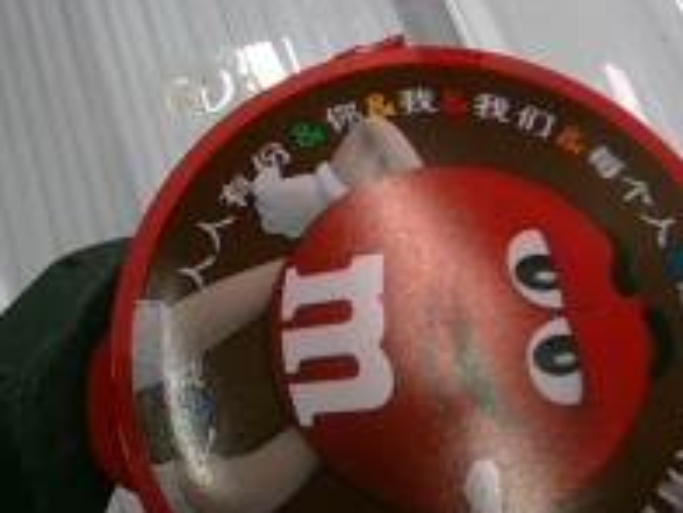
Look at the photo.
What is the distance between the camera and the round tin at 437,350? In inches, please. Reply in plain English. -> The round tin at 437,350 lies at roughly 3.0 inches from the camera.
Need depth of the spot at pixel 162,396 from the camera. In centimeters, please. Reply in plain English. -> Along the camera's viewing axis, the spot at pixel 162,396 is 7.6 centimeters out.
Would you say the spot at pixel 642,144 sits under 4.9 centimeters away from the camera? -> No.
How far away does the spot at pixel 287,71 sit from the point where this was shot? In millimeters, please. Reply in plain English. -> The spot at pixel 287,71 is at a depth of 198 millimeters.
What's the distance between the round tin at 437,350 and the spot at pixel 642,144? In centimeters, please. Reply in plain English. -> The segment joining the round tin at 437,350 and the spot at pixel 642,144 has a length of 3.1 centimeters.
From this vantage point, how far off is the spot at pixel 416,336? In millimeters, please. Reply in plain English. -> Seen from the camera, the spot at pixel 416,336 lies at a depth of 77 millimeters.
